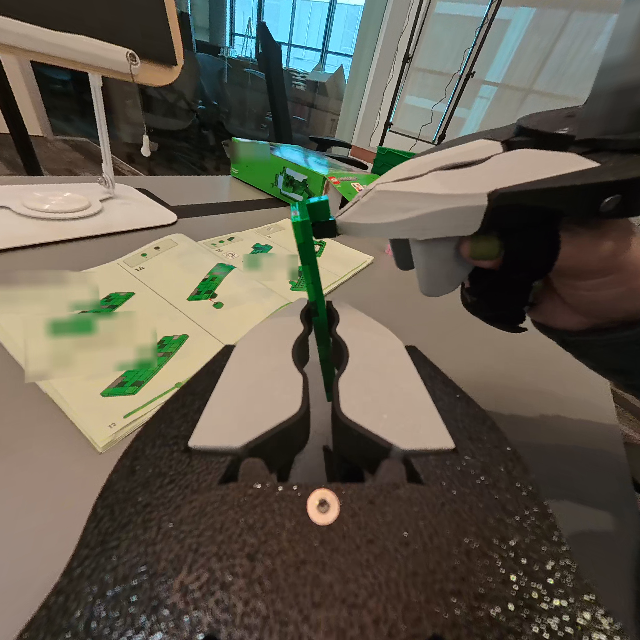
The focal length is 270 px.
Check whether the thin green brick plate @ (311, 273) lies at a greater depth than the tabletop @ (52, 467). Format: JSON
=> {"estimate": false}
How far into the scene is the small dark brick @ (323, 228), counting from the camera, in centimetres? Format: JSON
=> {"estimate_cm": 11.4}
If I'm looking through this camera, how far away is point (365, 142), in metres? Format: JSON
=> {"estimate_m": 3.958}
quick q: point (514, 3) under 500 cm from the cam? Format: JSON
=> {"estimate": true}
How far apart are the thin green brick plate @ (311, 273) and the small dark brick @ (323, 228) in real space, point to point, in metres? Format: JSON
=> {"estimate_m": 0.024}
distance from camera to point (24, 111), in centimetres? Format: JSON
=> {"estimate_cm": 241.6}
